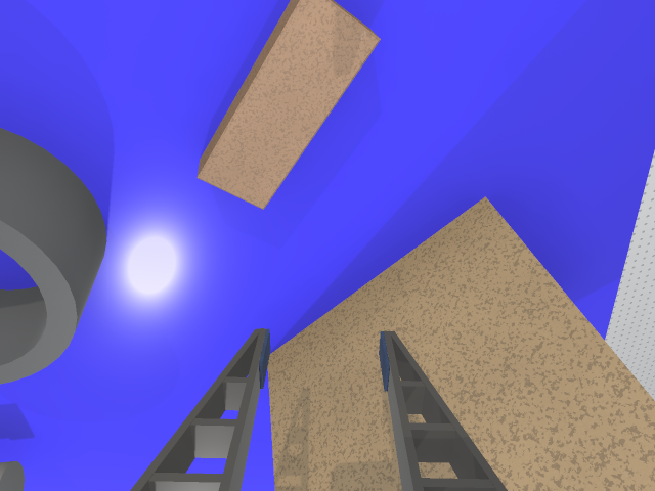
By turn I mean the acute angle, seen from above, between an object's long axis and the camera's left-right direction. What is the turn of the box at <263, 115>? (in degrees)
55
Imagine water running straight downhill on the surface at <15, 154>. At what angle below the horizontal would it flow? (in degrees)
90
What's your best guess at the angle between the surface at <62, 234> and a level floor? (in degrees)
90
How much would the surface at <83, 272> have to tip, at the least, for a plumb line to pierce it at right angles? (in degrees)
90
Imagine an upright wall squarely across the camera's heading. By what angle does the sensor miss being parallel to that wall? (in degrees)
52
